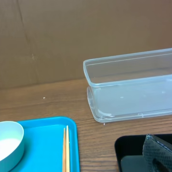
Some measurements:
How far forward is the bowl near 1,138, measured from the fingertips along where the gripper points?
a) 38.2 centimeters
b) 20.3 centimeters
b)
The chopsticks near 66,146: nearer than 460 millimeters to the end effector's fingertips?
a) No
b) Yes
b)
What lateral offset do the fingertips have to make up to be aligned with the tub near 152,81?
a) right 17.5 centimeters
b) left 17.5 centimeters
a)
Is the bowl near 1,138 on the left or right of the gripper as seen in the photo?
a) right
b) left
b)
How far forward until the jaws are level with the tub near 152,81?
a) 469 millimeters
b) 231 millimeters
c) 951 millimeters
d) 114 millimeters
b)
